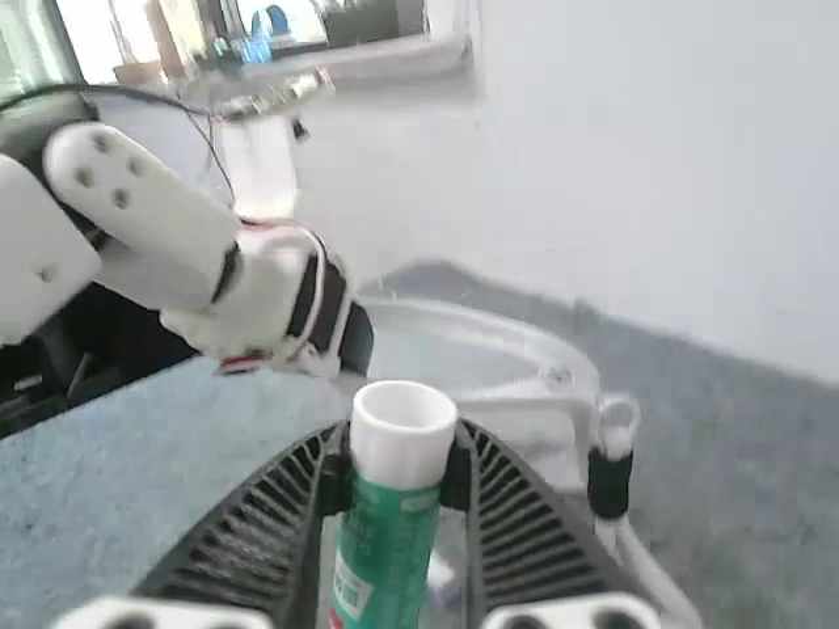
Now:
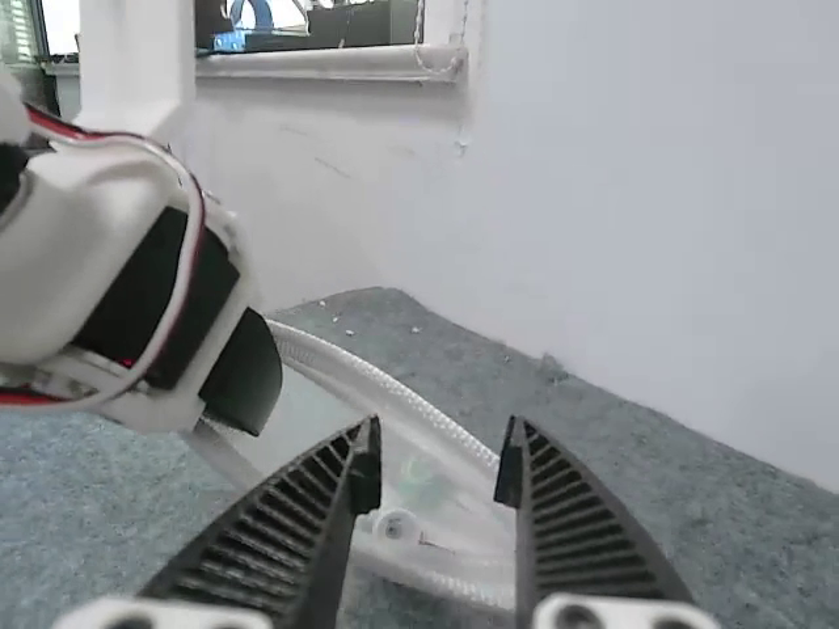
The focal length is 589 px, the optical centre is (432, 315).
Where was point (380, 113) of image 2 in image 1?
[403, 102]
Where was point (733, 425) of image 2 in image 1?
[742, 336]
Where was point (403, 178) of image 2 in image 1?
[431, 159]
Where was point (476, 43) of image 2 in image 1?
[477, 28]
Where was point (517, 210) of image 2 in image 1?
[534, 174]
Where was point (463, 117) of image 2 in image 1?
[475, 97]
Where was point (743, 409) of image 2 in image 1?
[749, 322]
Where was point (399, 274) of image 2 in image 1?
[440, 244]
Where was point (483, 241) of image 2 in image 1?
[509, 206]
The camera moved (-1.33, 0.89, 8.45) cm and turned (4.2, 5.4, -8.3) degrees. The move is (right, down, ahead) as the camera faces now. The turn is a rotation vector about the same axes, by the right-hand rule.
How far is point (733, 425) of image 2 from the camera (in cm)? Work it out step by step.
In image 1: (742, 336)
Lens distortion: small
Corrected for the turn = (742, 336) rotated by (-4.2, -5.4, 8.3) degrees = (668, 417)
Shift in x = 668 - 733 = -65 px
Pixels from centre = 668 - 432 = 236 px
Depth = (focal length * move right - pixels from centre * move ahead) / shift = (589 * (-1.33) - 236 * 8.45) / (-65) = (-783.37 - 1994.2) / (-65) = -2777.57 / (-65) = 42.7 cm
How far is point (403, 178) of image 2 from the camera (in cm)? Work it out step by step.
In image 1: (431, 159)
Lens distortion: small
Corrected for the turn = (431, 159) rotated by (-4.2, -5.4, 8.3) degrees = (395, 201)
Shift in y = 201 - 178 = 23 px
Pixels from centre = 201 - 315 = -114 px
Depth = (focal length * move down - pixels from centre * move ahead) / shift = (589 * 0.89 - (-114) * 8.45) / 23 = (524.21 - (-963.3)) / 23 = 1487.51 / 23 = 64.7 cm
